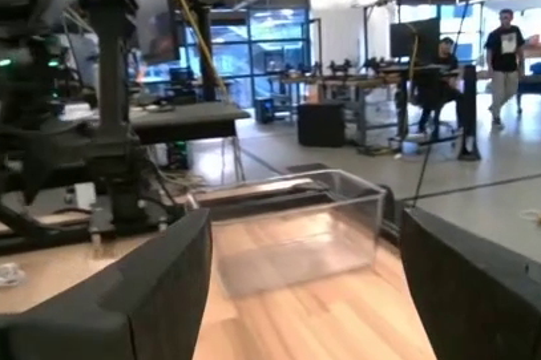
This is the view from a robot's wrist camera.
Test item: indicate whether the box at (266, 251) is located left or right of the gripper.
The answer is left.
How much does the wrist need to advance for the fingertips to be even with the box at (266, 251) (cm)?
The box at (266, 251) is 35.8cm ahead.
